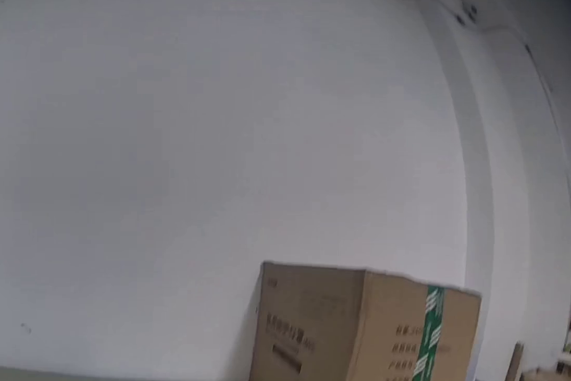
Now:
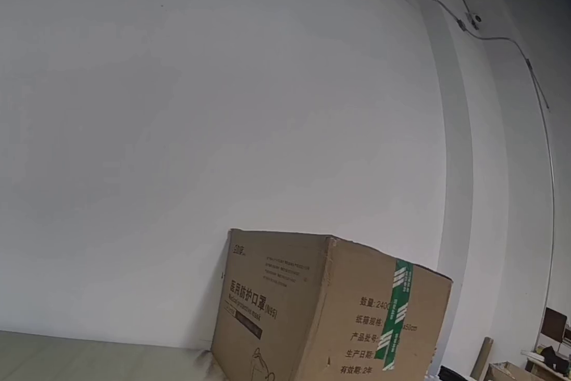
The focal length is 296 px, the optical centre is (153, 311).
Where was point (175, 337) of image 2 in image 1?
[213, 372]
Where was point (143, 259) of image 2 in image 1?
[179, 297]
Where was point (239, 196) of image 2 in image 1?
[269, 229]
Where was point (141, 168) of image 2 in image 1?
[173, 207]
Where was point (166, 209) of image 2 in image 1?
[199, 247]
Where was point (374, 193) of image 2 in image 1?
[399, 212]
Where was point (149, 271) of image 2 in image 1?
[186, 308]
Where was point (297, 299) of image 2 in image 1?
[335, 333]
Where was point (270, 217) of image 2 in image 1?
[300, 247]
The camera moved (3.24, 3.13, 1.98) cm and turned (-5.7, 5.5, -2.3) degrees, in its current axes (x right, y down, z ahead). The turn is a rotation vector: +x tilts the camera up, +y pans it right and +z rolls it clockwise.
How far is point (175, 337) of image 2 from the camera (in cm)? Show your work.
Same point in image 1: (213, 372)
Lens distortion: small
Corrected for the turn = (213, 372) rotated by (5.7, -5.5, 2.3) degrees = (181, 343)
Disparity in x = 181 − 175 = 6 px, too small to triangulate
Depth by eye ≈ 119.8 cm
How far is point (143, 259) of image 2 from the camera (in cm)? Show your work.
Same point in image 1: (179, 297)
Lens distortion: small
Corrected for the turn = (179, 297) rotated by (5.7, -5.5, 2.3) degrees = (152, 268)
Disparity in x = 152 − 143 = 9 px, too small to triangulate
Depth by eye ≈ 110.2 cm
